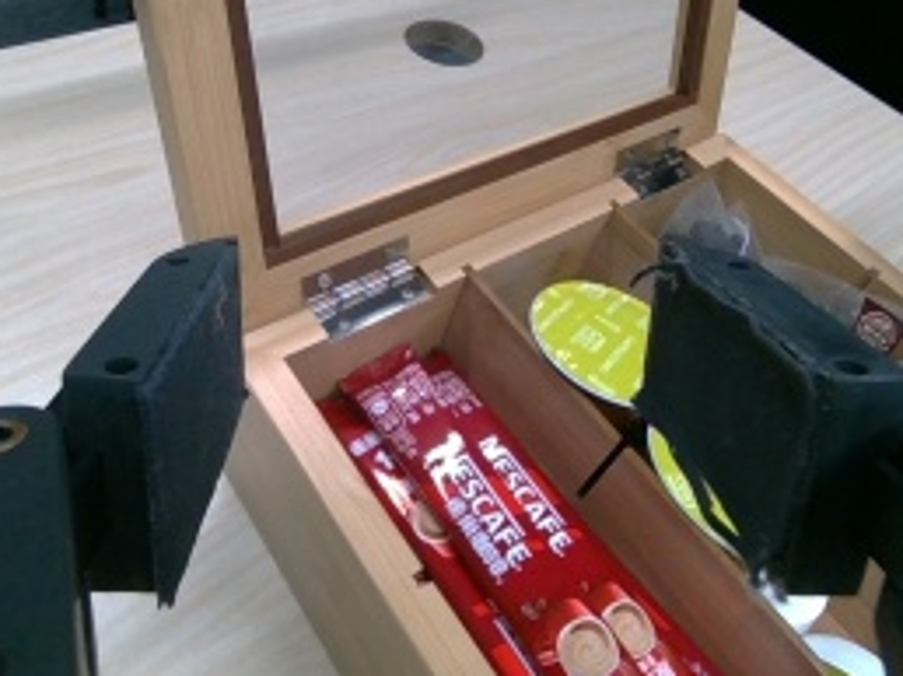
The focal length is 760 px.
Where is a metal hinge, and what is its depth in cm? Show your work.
Position in the image: (372, 285)
Endpoints: (353, 261), (379, 319)
Apparent span = √((379 - 353)² + (319 - 261)²) = 64 px
Physical span ≈ 1.9 cm
Distance from the camera = focal length × physical span / apparent span = 760 × 1.9 / 64 = 22.6 cm
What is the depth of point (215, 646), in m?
0.225
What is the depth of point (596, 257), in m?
0.279
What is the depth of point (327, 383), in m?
0.232
